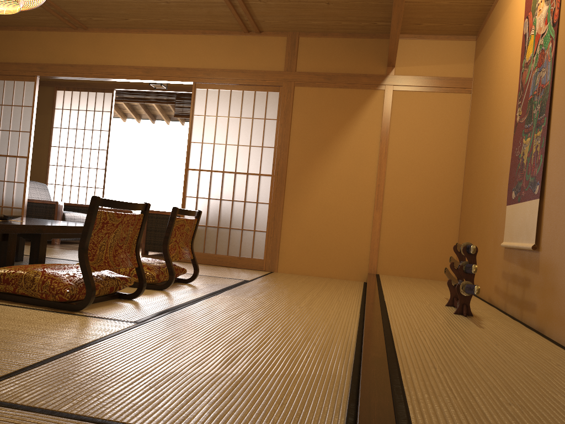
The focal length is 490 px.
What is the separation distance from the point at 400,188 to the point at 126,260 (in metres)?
3.08

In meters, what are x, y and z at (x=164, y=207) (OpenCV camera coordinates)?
(-3.27, -0.39, 13.57)

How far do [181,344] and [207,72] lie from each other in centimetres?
397

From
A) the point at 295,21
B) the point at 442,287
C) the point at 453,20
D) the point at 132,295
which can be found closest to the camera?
the point at 132,295

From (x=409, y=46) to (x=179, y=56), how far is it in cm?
243

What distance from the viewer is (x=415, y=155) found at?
484 centimetres

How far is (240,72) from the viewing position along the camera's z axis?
16.9ft

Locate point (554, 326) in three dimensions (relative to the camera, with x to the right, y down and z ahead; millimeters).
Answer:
(1215, 465, 2183)

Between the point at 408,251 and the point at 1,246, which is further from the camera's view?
the point at 408,251

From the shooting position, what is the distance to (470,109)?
4.73 meters

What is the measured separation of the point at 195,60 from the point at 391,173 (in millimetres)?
2422

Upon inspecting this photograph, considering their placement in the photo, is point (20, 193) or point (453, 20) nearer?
point (453, 20)

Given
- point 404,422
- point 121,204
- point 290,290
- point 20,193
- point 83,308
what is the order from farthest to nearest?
1. point 20,193
2. point 290,290
3. point 121,204
4. point 83,308
5. point 404,422

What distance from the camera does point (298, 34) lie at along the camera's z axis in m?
5.07

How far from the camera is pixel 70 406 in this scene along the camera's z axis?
1195 mm

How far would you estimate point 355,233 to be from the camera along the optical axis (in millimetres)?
4928

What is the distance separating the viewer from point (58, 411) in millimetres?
1163

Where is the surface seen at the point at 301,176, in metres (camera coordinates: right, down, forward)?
(0.20, -0.47, 5.04)

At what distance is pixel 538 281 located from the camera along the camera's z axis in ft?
8.00

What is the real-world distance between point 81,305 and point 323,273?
9.96 ft

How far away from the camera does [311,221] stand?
5.01 metres

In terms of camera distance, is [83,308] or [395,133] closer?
[83,308]

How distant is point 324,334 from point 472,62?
12.0 feet
